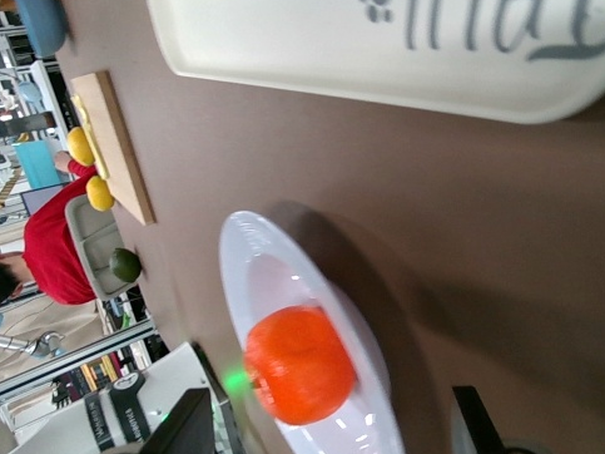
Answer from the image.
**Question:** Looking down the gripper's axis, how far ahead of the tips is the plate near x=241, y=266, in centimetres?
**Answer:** about 18.9 centimetres

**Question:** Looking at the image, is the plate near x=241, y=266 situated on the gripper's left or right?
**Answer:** left

